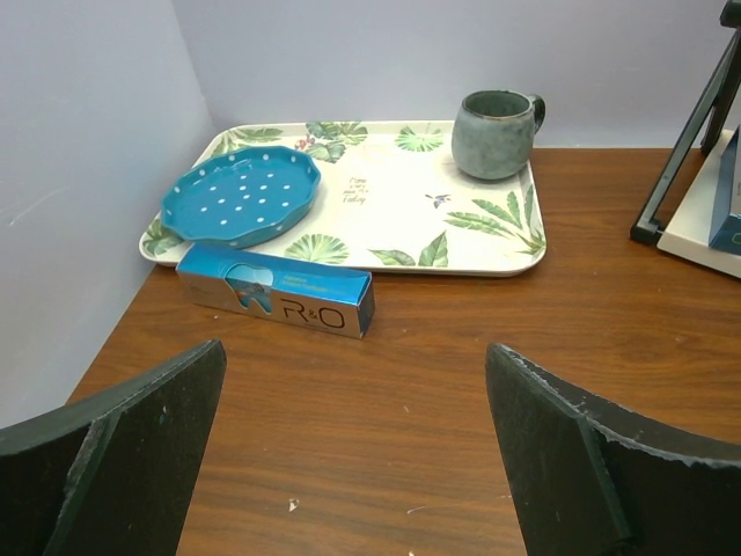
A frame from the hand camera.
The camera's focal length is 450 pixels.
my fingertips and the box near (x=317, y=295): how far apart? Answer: 245 millimeters away.
